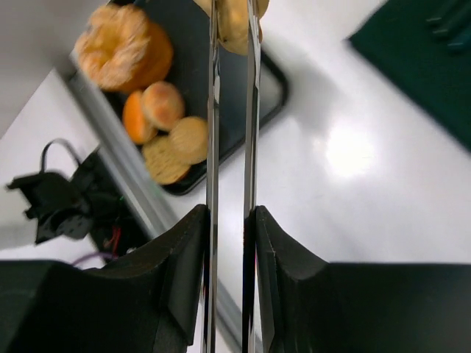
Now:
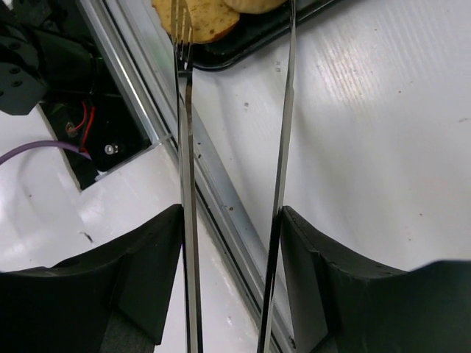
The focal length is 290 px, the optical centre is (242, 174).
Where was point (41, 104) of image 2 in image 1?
[90, 231]
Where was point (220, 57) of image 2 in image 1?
[185, 186]
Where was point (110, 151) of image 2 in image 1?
[130, 251]
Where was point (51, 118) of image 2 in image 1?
[96, 238]
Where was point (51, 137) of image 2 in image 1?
[95, 251]
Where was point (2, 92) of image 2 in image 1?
[73, 229]
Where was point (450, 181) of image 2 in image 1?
[323, 232]
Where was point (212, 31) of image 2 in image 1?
[176, 176]
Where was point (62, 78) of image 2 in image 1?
[102, 214]
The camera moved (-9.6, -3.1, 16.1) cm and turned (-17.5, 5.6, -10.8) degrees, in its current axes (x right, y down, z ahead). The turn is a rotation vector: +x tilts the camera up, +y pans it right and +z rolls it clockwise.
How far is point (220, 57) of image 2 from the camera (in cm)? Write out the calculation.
Match in image 1: (185, 186)
Lens distortion: small
With the camera's turn undone = (185, 186) rotated by (17.5, -5.6, 10.8) degrees = (159, 80)
Disparity in x = 159 - 220 = -61 px
Pixels from centre = 159 - 242 = -83 px
Depth = (focal length × move right - pixels from centre × move ahead) / disparity = (290 × (-9.6) - (-83) × 16.1) / (-61) = (-2784 - (-1336.3)) / (-61) = -1447.7 / (-61) = 23.7 cm
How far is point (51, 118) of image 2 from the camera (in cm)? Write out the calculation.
Match in image 1: (96, 238)
Lens distortion: small
With the camera's turn undone = (96, 238) rotated by (17.5, -5.6, 10.8) degrees = (58, 117)
Disparity in x = 58 - 51 = 7 px, too small to triangulate
Depth by eye ≈ 31.6 cm
